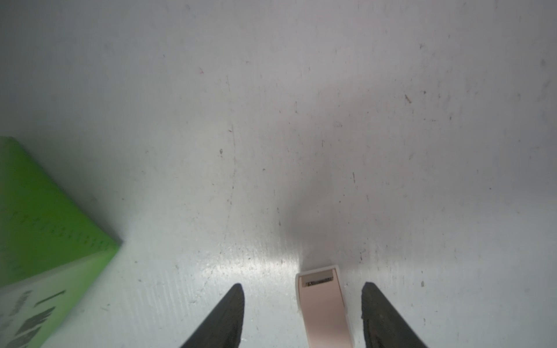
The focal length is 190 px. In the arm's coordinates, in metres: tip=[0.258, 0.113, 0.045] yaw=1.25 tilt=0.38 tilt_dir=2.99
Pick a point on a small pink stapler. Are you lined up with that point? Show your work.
Small pink stapler: pixel (323, 307)
Spot straight below the gripper: (302, 260)
Offset right in the image ≈ 0.012 m
Offset up in the image ≈ -0.017 m
Image right, in the arm's axes = (cos(yaw), sin(yaw)) = (cos(1.25), sin(1.25)) = (0.315, 0.949)
Image up, in the arm's axes = (-sin(yaw), cos(yaw)) = (-0.949, 0.315)
Move = offset right * image right + offset up * image up = 0.012 * (0.315, 0.949) + (-0.017) * (-0.949, 0.315) = (0.020, 0.006) m
Goal = tip + move = (0.258, 0.113) + (0.020, 0.006) = (0.278, 0.119) m
Length of the move = sqrt(0.020^2 + 0.006^2) = 0.021 m
Lined up (within 0.02 m)? 0.021 >= 0.02, so no
